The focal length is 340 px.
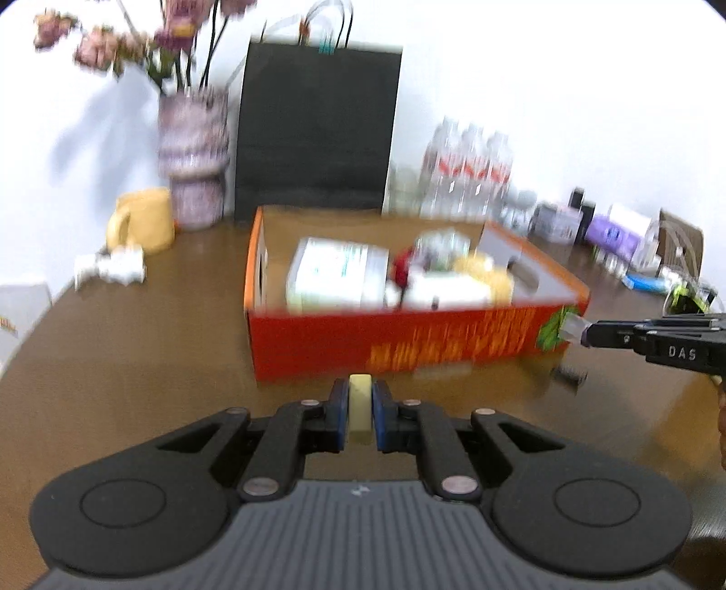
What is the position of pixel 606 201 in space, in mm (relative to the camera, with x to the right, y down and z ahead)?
(745, -311, 792)

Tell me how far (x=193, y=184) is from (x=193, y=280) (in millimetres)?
219

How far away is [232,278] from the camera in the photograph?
390 millimetres

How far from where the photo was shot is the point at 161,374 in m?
0.243

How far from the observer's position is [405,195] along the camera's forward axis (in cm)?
63.3

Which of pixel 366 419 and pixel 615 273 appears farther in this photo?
pixel 615 273

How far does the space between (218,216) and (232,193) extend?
0.073 meters

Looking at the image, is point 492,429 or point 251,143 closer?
point 492,429

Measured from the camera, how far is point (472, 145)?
0.623m

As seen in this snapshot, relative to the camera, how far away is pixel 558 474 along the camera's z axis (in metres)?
0.056

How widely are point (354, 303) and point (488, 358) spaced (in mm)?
136

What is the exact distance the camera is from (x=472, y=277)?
1.098ft

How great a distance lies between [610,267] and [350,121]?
62.7 centimetres

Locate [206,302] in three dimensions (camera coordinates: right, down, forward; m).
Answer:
(-0.167, -0.002, 0.341)

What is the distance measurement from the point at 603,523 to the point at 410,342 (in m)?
0.219

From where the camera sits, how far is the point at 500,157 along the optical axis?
0.637 meters

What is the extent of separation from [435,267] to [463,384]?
0.463 ft

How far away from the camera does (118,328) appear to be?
0.281 m

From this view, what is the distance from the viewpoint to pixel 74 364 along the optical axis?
22.7cm

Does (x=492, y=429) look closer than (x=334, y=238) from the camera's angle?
Yes

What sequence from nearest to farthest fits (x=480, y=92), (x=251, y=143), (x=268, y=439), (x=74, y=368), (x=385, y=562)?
(x=385, y=562), (x=268, y=439), (x=74, y=368), (x=251, y=143), (x=480, y=92)

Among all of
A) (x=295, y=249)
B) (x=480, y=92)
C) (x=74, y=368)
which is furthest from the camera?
(x=480, y=92)

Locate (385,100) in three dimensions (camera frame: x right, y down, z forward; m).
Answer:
(0.041, -0.331, 0.478)
